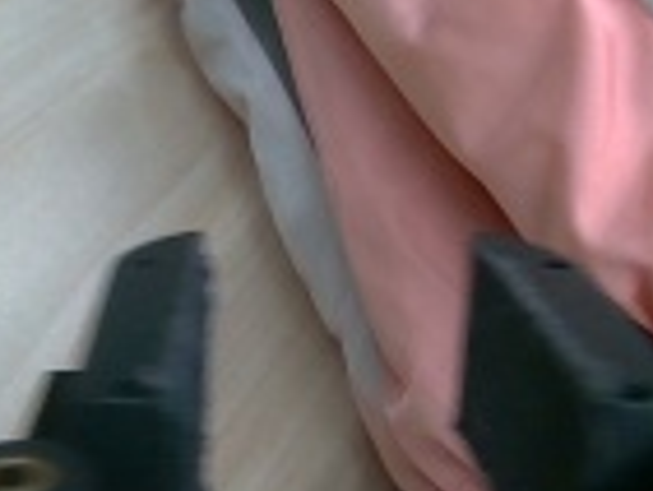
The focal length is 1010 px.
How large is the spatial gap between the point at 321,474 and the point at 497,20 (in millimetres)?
80

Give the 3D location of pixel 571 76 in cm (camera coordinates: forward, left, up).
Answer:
(15.2, -3.6, 2.5)

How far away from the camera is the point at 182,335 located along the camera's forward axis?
0.087 m

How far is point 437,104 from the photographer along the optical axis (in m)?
0.164

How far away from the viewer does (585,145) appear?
0.485 feet

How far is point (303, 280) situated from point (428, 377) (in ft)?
0.113

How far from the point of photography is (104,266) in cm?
17.9

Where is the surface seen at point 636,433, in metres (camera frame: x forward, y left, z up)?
(0.076, -0.023, -0.014)

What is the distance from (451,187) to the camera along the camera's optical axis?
174 millimetres

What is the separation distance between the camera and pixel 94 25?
0.672 ft

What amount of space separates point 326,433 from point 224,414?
0.018 meters

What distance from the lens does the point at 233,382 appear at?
0.175 m

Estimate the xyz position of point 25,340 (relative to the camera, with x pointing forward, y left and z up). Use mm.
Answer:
(168, 52, -16)

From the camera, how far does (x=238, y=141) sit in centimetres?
20.0

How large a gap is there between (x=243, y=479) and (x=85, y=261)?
0.048 metres

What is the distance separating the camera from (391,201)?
175mm

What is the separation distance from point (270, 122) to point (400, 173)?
0.093 ft
